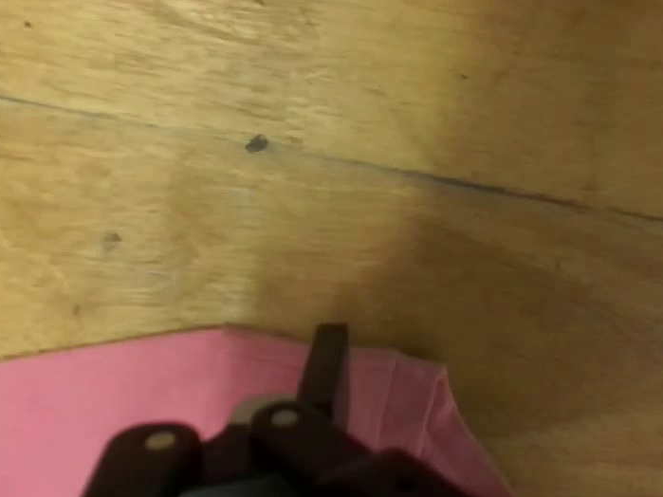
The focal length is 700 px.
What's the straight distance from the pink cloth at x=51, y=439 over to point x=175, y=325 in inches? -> approximately 1.7 inches
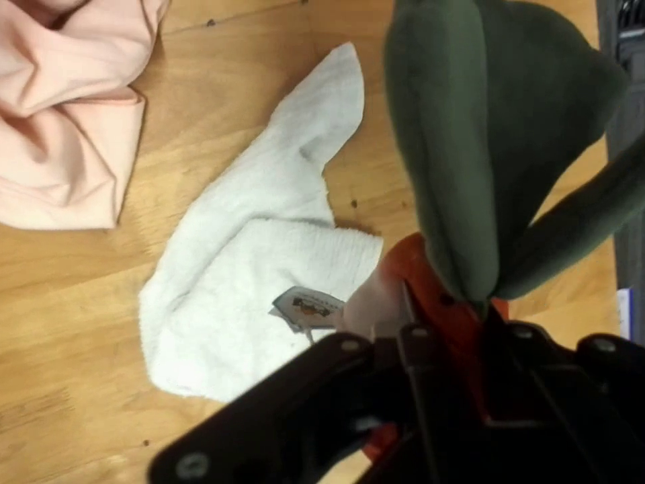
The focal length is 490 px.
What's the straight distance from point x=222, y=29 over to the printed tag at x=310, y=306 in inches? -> approximately 8.3 inches
